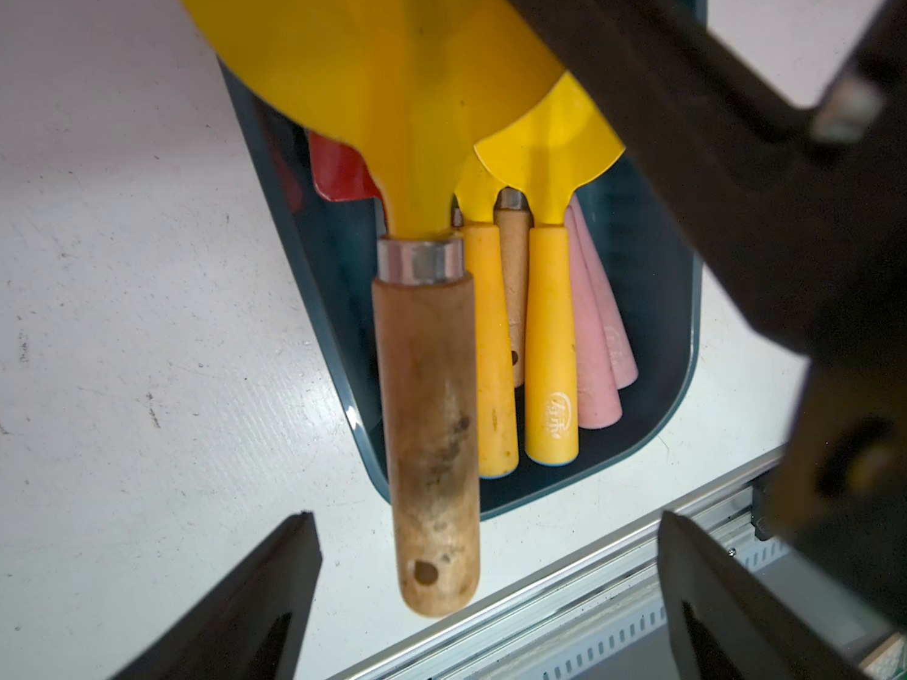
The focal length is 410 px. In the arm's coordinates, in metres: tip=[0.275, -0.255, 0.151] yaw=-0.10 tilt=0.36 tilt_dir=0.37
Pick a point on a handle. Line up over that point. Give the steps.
Handle: pixel (553, 432)
Spot straight below the gripper: (484, 539)
Offset right in the image: about 0.054 m
Offset up in the image: about -0.027 m (measured parallel to the ground, though from here the point appears above the landing spot)
Image right, in the arm's axes = (cos(yaw), sin(yaw)) = (cos(-0.10), sin(-0.10)) = (0.995, -0.100)
Image up, in the arm's axes = (-sin(yaw), cos(yaw)) = (0.100, 0.995)
Move = offset right * image right + offset up * image up = 0.054 * (0.995, -0.100) + (-0.027) * (0.100, 0.995) = (0.051, -0.032) m
Target = tip + move = (0.275, -0.255) + (0.051, -0.032) = (0.326, -0.287) m
Length of the move = sqrt(0.051^2 + (-0.032)^2) = 0.060 m
Lined up already (within 0.02 m)? 0.060 >= 0.02, so no
